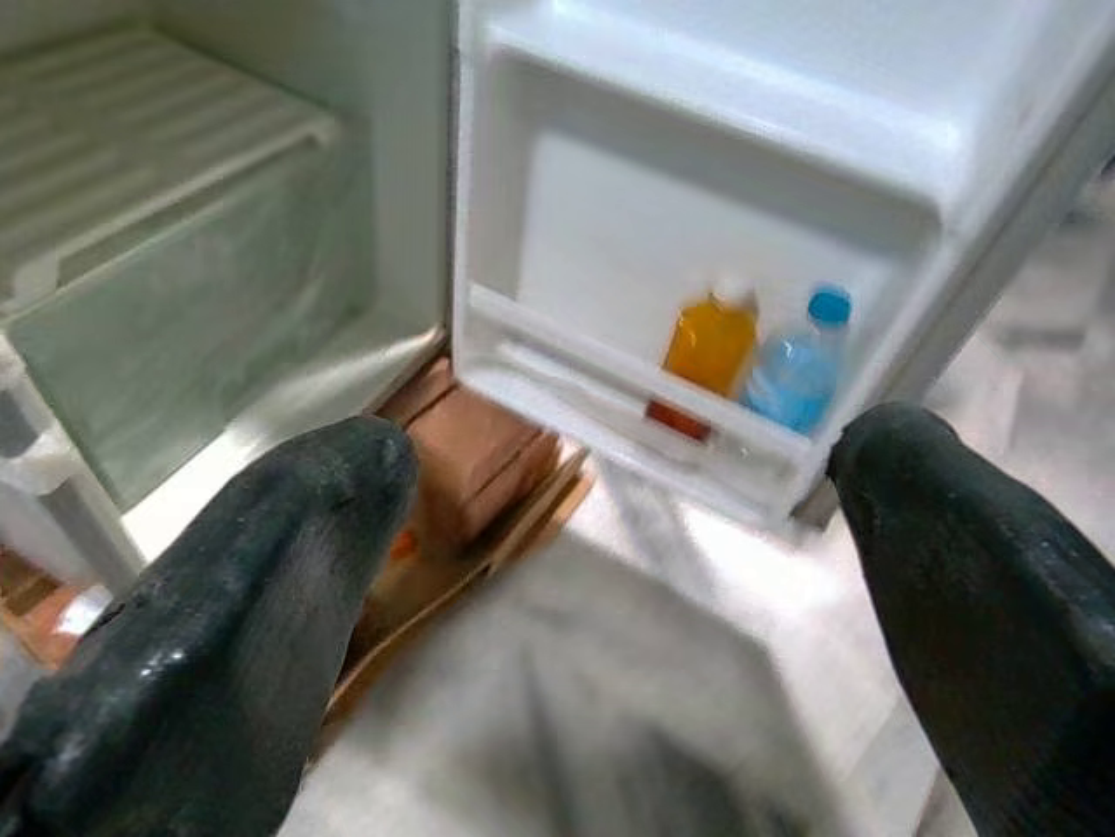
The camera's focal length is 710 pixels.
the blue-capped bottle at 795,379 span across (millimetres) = 50
